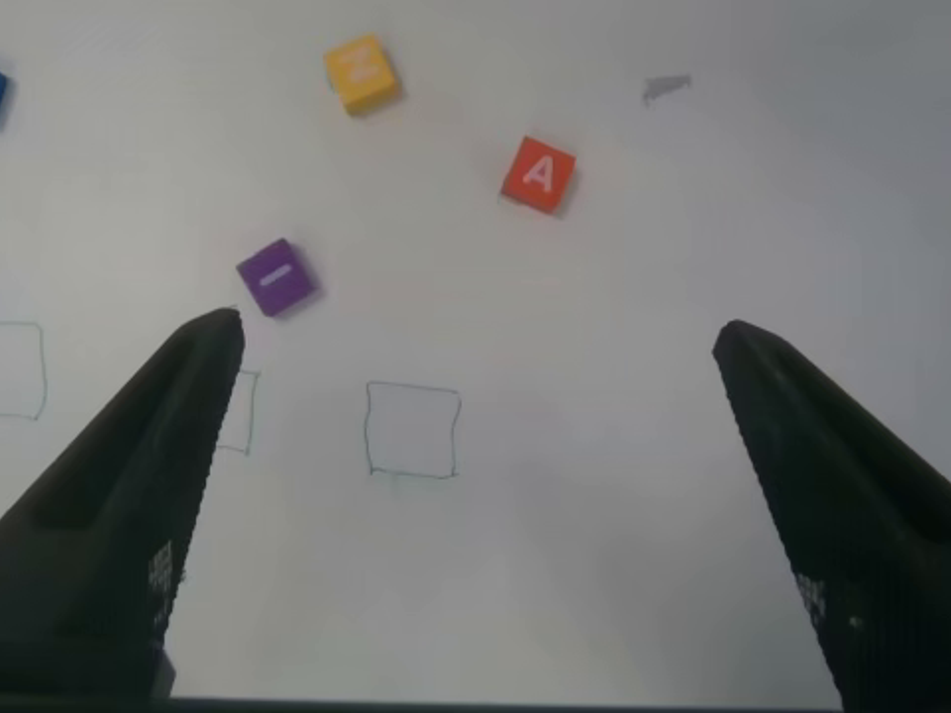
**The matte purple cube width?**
Roughly 3 cm.

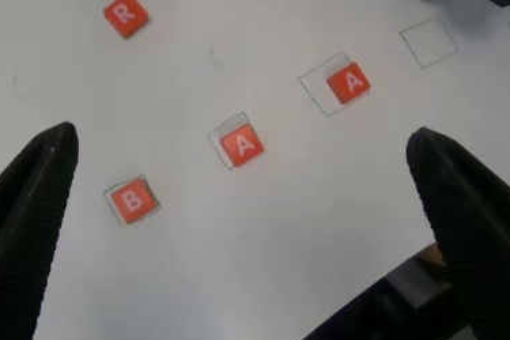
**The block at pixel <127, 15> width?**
Roughly 3 cm.

